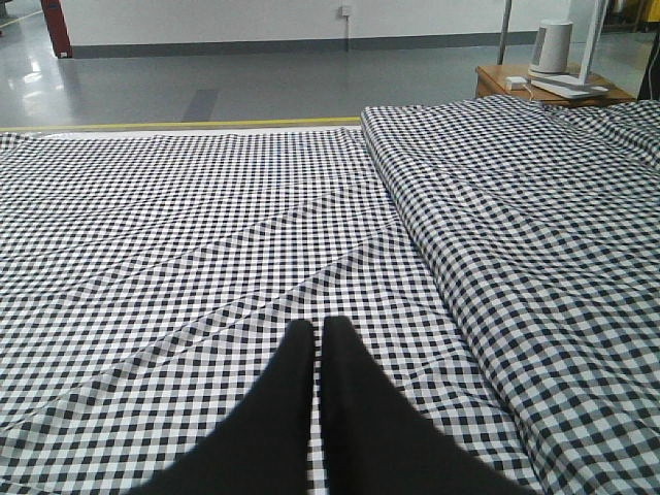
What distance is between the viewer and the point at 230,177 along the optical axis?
4.029 ft

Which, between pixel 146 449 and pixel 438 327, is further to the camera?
pixel 438 327

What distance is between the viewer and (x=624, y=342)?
0.596m

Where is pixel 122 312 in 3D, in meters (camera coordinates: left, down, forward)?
(0.308, 0.134, 0.802)

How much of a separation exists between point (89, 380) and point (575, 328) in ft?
2.024

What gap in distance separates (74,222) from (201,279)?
0.378 meters

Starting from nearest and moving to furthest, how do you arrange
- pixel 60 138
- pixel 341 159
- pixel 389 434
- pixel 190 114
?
pixel 389 434 → pixel 341 159 → pixel 60 138 → pixel 190 114

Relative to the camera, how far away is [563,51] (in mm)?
1848

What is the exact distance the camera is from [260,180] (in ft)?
3.975

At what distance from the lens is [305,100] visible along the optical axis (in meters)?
3.499

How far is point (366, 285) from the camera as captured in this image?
0.850 meters

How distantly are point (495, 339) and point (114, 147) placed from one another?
1164mm

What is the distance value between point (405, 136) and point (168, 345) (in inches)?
30.25

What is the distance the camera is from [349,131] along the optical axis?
4.895 feet

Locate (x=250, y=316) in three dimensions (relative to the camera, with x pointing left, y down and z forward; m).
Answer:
(0.105, 0.136, 0.778)

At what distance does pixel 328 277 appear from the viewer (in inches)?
33.96

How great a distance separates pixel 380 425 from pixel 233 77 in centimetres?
419.1

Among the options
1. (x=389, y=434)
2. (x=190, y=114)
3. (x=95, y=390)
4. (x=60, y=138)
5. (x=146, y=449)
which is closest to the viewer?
(x=389, y=434)

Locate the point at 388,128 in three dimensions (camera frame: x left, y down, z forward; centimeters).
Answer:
(-17.7, -25.1, 129.3)

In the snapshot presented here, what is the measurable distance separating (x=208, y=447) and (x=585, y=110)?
162.5 cm

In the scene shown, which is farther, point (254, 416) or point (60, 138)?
point (60, 138)

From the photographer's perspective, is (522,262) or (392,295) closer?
(522,262)

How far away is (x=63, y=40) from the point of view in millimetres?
4646
